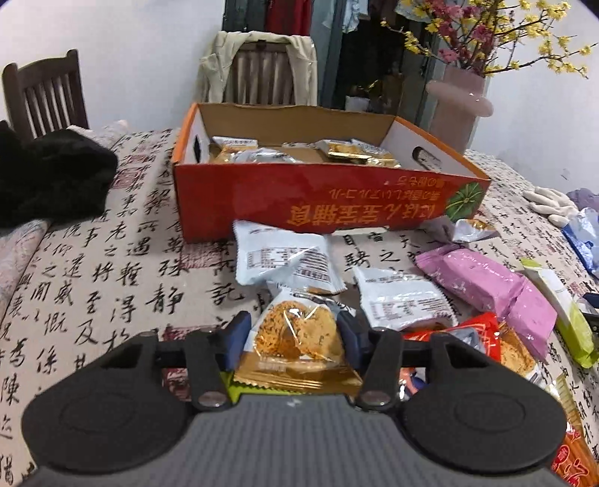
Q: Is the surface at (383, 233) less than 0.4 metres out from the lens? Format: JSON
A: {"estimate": true}
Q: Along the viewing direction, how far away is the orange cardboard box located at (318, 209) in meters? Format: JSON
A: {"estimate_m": 0.226}
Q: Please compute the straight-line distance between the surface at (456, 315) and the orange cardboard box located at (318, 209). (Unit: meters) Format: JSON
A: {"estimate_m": 0.142}
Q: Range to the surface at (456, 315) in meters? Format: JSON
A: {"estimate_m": 0.190}
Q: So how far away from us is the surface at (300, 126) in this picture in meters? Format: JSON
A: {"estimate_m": 0.390}
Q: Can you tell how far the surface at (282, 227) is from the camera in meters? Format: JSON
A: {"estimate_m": 0.231}
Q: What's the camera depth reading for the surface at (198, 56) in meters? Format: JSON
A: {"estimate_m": 1.298}
